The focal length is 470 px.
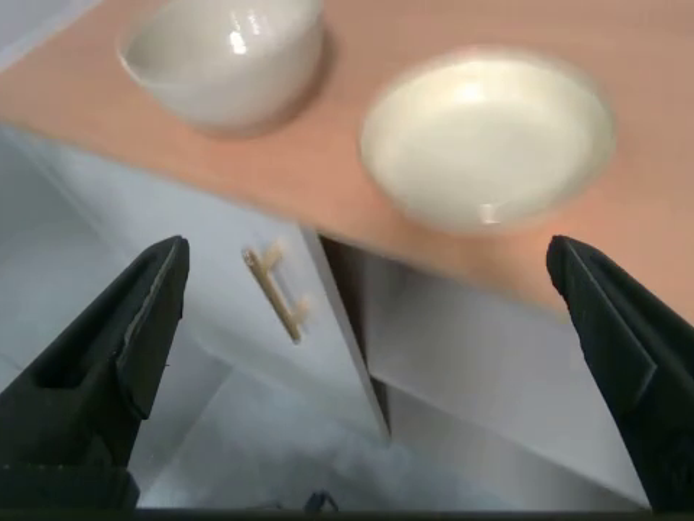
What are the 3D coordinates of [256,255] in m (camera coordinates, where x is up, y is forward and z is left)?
(0.005, 0.479, 0.092)

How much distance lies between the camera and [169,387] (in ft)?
3.183

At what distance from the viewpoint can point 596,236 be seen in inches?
10.48

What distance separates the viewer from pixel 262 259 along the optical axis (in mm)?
482

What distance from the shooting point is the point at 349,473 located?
95.3cm

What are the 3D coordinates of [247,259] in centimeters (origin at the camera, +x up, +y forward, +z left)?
(0.1, 48.9, 10.3)

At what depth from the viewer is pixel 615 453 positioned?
54.7cm

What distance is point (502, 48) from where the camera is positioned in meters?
0.384

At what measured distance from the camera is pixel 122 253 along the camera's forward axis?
744 millimetres

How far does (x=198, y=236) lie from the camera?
1.712ft

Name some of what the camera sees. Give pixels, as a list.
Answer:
- dish (486, 138)
